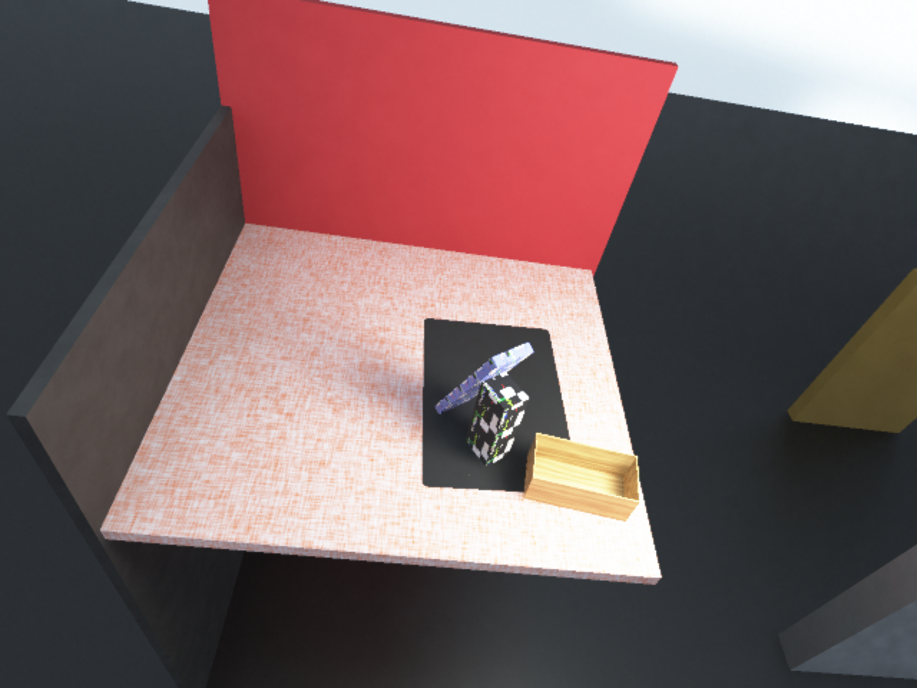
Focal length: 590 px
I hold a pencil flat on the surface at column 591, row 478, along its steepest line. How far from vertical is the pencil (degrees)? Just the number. 89
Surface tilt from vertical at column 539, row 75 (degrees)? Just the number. 0
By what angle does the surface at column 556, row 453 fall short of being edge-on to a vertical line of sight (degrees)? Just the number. 1
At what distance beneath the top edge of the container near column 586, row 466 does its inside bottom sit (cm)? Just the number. 6.4
